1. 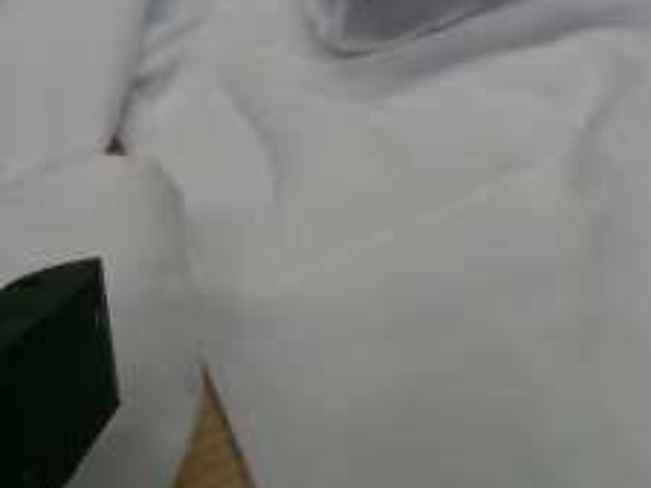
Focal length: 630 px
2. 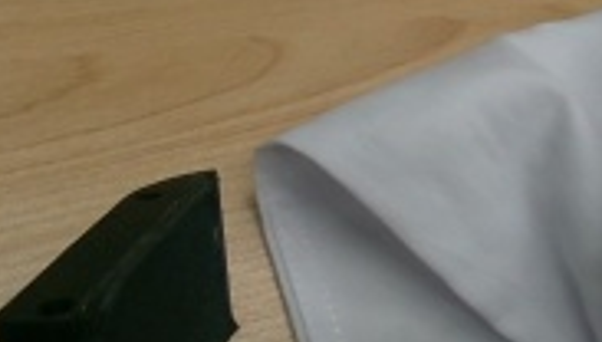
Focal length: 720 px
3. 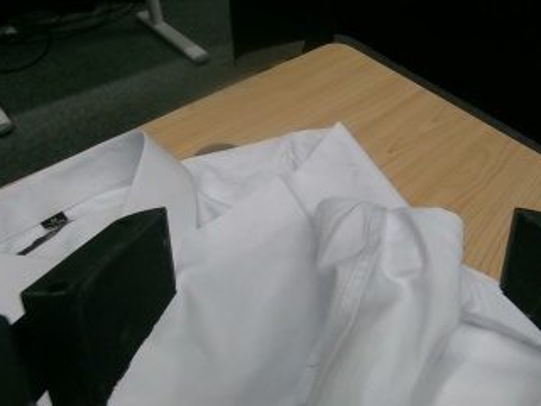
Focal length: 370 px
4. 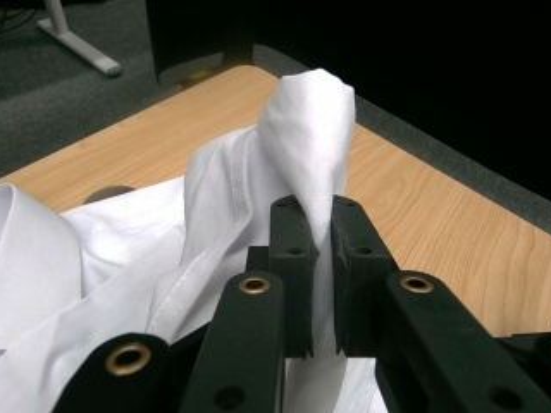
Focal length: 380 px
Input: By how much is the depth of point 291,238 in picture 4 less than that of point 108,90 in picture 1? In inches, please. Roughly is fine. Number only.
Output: 4
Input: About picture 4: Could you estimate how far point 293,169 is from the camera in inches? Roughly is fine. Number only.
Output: 4
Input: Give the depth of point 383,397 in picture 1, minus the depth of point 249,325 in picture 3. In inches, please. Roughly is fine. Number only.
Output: -3
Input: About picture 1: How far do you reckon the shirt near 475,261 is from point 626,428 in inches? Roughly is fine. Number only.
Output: 2
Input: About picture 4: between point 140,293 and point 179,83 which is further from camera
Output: point 179,83
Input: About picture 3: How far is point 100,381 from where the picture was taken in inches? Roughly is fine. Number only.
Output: 3
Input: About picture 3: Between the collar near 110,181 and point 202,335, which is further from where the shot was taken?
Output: collar near 110,181
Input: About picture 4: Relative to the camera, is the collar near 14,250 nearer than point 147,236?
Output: yes
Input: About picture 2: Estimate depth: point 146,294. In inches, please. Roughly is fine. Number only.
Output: 3
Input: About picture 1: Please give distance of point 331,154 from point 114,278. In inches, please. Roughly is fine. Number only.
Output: 4
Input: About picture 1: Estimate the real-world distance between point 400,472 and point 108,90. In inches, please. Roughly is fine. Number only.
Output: 5
